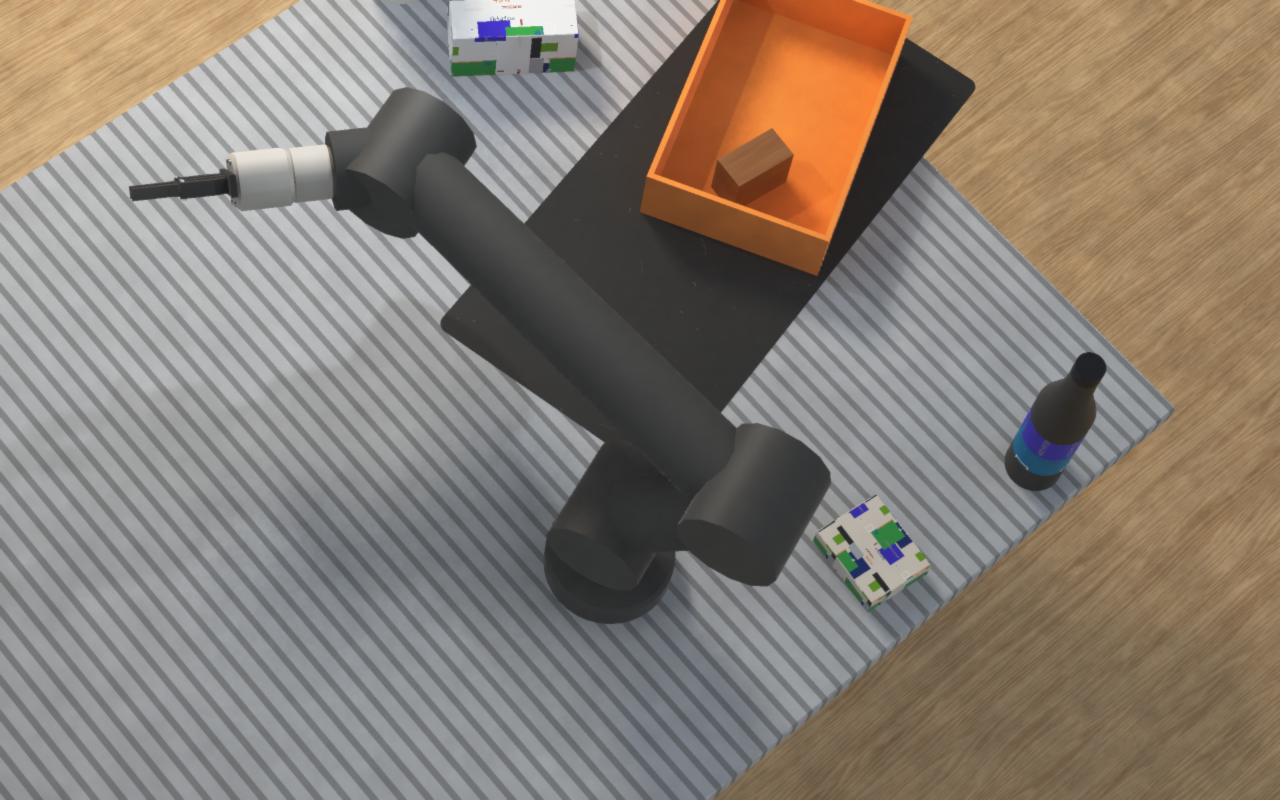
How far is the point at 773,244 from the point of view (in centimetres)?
258.1

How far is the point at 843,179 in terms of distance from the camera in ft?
8.712

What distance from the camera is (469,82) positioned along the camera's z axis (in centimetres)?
266.7

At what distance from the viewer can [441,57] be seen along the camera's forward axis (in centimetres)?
267.8

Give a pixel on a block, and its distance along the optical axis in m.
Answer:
(752, 169), 2.584 m

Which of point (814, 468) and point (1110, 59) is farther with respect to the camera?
point (1110, 59)

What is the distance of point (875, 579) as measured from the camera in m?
2.438

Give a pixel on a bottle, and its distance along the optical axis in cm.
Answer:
[1055,426], 239.4 cm

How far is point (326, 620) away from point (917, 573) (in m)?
0.583

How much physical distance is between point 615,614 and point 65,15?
4.954 ft

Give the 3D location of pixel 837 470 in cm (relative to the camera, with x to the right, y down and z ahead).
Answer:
(20.1, 7.2, 251.2)

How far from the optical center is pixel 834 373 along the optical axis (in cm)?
255.9

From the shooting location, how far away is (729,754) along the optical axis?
2374 mm

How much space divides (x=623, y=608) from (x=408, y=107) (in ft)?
1.715

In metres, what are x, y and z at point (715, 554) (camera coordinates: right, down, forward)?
(0.066, 0.135, 2.151)

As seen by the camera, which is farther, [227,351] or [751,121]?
[751,121]

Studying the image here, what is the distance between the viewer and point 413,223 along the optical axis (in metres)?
2.317

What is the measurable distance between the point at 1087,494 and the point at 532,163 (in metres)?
1.033

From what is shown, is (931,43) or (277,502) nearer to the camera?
(277,502)
